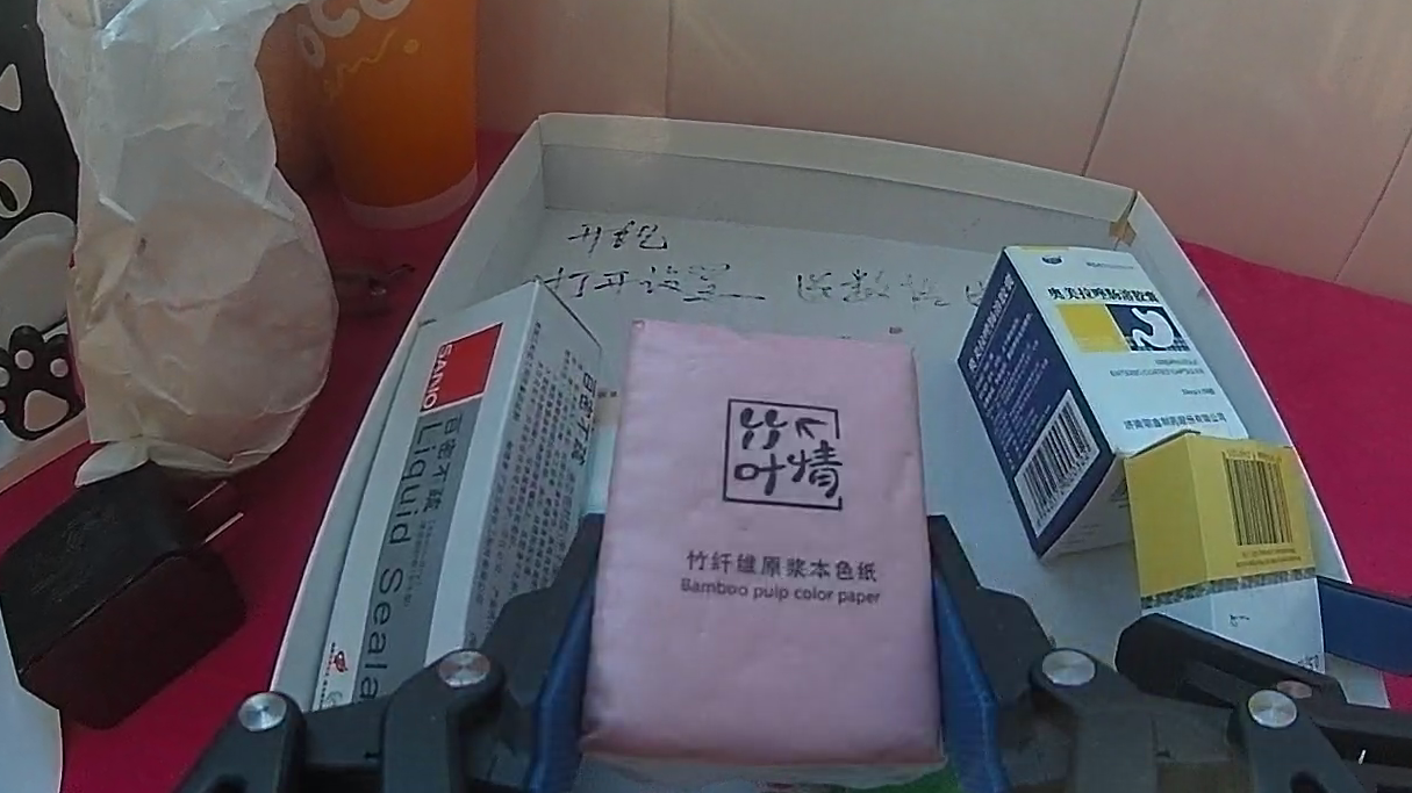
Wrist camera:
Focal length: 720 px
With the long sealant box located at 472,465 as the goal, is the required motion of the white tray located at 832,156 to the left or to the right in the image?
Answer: Left
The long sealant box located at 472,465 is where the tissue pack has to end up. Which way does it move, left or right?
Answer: Left
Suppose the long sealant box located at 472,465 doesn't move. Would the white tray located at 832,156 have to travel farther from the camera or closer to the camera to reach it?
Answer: Closer
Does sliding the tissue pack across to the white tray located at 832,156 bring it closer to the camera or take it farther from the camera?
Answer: Farther
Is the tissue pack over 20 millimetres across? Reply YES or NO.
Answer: YES
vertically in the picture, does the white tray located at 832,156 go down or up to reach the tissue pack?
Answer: Down
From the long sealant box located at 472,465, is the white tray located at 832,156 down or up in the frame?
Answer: Up
